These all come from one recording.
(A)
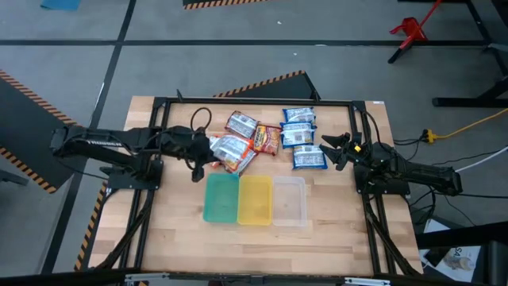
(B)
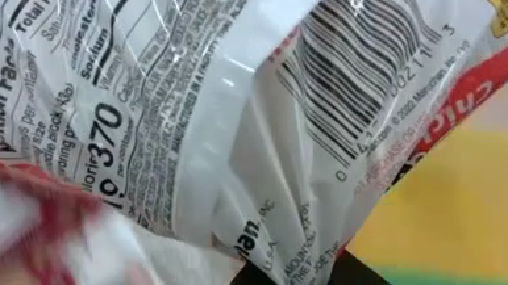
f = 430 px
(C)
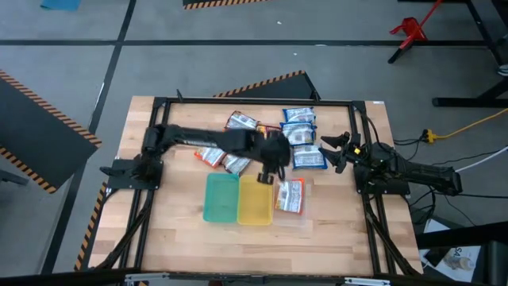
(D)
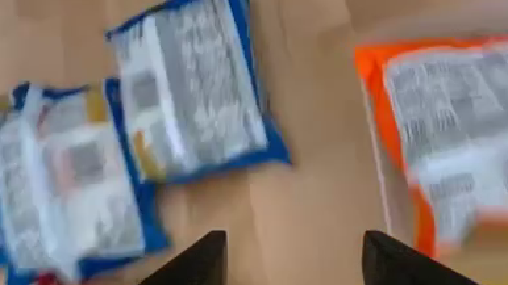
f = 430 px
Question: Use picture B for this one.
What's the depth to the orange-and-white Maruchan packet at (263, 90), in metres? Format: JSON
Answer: {"answer_m": 0.073}

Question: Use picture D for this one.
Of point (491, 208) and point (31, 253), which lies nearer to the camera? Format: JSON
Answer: {"answer": "point (491, 208)"}

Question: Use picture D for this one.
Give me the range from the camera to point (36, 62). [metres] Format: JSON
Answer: {"answer_m": 0.380}

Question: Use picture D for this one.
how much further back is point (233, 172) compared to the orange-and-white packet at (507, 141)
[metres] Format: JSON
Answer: {"answer_m": 0.107}

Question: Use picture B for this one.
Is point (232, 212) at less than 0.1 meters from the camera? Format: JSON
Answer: {"answer": true}

